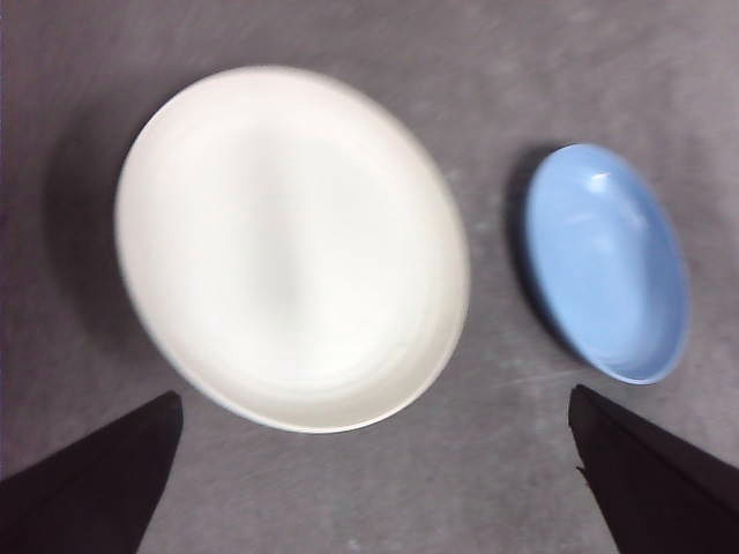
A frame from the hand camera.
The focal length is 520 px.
- How far the fingers are from the blue plate at (602, 242)? Use cm. No need to be exact.
- 39 centimetres
- Advance the TCP 30 centimetres along its approach direction: would it remain short of the white plate at (291, 236)?
- nope
- does the gripper need to shift left to line up with the white plate at (291, 236)
- yep
